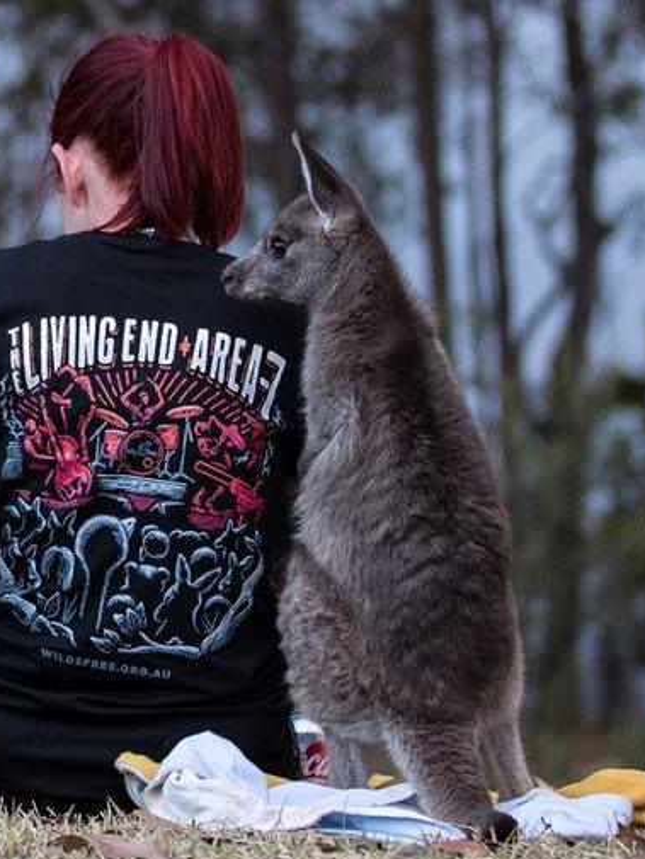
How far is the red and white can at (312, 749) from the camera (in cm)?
478.1
